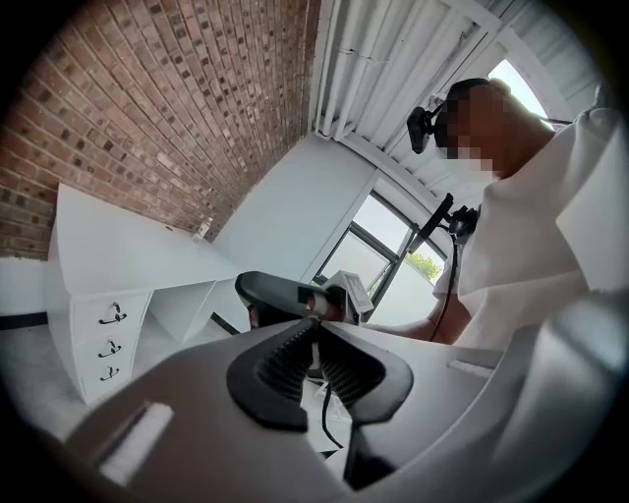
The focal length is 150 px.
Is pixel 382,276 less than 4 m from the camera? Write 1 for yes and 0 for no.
1
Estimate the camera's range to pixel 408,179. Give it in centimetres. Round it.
approximately 181 cm
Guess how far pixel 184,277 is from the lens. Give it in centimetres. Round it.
approximately 54 cm
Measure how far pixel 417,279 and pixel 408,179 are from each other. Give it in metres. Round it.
approximately 1.61 m
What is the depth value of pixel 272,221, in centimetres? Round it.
approximately 166 cm
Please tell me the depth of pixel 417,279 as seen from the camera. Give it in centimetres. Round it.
approximately 219 cm
